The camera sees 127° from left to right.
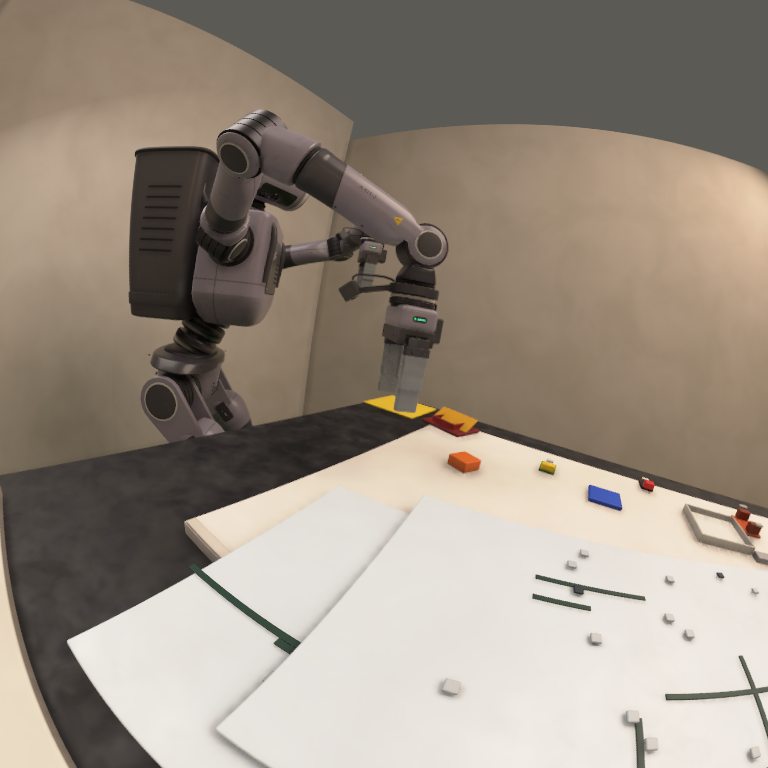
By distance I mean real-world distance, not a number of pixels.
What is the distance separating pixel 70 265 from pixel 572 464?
207.3 centimetres

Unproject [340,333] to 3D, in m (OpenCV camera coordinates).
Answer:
(-0.327, -0.380, 2.569)

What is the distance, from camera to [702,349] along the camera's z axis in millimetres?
1293

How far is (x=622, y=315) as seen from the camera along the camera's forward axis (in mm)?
1540

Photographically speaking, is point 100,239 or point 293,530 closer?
point 293,530

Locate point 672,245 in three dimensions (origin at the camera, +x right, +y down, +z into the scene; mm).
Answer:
(1578, -758, 1320)

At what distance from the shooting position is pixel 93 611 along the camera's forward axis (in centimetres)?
15.0

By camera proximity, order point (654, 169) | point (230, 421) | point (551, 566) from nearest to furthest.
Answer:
point (551, 566)
point (230, 421)
point (654, 169)

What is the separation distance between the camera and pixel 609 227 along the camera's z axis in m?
1.510

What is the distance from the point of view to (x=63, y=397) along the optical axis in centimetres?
122.0

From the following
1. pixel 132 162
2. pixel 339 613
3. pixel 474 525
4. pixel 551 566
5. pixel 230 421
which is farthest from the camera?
pixel 132 162

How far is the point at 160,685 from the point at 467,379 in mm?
2071

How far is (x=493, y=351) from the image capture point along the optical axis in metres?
1.968

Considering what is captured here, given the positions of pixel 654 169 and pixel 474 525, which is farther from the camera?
pixel 654 169

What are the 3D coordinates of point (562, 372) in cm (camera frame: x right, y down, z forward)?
(99.7, -6.4, 175.7)

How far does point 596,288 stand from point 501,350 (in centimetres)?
67.2

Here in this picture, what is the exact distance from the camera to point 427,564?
0.852 ft

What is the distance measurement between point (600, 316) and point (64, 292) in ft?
9.062

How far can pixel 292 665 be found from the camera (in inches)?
5.71

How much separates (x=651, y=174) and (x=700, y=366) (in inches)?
44.14

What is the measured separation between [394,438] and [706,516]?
2.034 feet

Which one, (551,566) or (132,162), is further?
(132,162)

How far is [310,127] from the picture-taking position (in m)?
2.030
